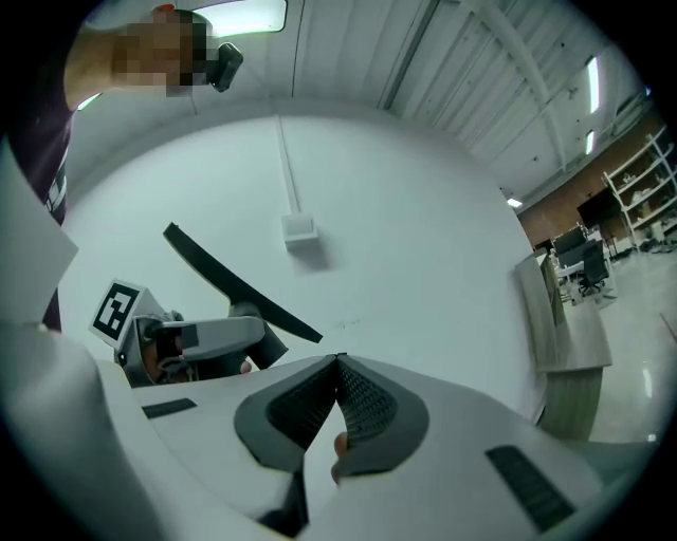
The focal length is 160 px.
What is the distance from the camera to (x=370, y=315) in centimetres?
40.2

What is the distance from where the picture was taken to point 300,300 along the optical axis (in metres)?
0.374

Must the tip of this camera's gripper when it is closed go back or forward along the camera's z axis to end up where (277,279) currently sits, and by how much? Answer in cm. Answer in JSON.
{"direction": "forward", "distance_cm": 26.9}

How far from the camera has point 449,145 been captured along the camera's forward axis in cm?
101.1

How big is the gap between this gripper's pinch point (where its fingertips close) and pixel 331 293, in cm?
29.2

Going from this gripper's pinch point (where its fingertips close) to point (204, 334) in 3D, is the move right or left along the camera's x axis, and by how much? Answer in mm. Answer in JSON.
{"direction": "left", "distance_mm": 101}

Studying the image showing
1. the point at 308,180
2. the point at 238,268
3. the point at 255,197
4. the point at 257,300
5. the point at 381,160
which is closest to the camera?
the point at 257,300

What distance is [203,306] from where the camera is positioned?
1.014ft

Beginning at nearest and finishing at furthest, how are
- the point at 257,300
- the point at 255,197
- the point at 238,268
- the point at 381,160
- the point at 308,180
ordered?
the point at 257,300 → the point at 238,268 → the point at 255,197 → the point at 308,180 → the point at 381,160

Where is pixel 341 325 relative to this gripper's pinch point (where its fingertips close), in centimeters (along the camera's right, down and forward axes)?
(1.1, 8.4, 27.0)

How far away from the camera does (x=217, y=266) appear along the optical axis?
0.485 feet

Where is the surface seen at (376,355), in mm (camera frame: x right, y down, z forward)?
(92, 217, 370)

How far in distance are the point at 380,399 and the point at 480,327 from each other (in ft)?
2.250

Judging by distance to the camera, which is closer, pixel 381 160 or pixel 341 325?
pixel 341 325

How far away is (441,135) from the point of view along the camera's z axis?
1.063 meters

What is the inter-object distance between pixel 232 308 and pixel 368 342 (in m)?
0.327

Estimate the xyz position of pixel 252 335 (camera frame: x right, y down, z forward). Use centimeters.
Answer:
(-7.6, 5.7, 12.3)

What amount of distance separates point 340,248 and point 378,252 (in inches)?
4.60

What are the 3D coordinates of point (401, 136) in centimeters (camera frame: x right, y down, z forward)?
(39.1, -84.0, 79.8)

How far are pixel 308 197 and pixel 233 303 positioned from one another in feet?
1.374

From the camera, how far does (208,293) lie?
32.2 cm

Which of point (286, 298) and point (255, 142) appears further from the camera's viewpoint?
point (255, 142)

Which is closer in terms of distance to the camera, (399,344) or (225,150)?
(399,344)

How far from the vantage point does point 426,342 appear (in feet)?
1.346

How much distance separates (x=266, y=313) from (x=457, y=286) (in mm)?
613

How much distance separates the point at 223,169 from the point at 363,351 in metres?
0.737

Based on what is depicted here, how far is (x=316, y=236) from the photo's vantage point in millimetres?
392
